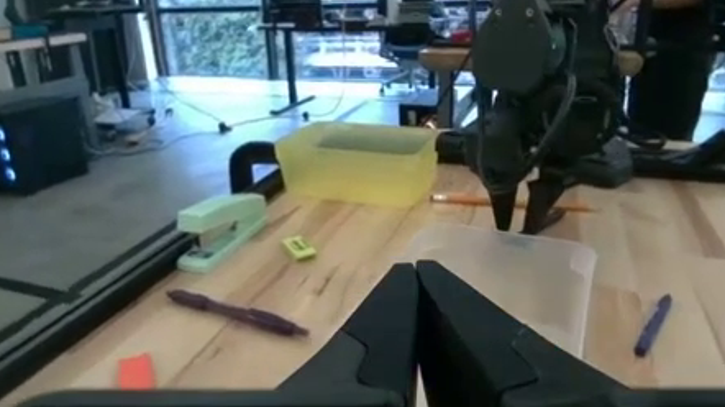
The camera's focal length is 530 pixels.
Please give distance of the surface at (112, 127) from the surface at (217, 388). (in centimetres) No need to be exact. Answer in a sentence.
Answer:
The actual distance between the surface at (112, 127) and the surface at (217, 388) is close to 398 centimetres.
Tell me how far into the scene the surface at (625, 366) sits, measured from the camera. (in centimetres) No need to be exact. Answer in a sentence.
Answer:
From the viewpoint of this photo, the surface at (625, 366) is 35 centimetres away.
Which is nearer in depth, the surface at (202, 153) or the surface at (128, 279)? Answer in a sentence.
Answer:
Of the surface at (202, 153) and the surface at (128, 279), nearest the camera position is the surface at (128, 279).
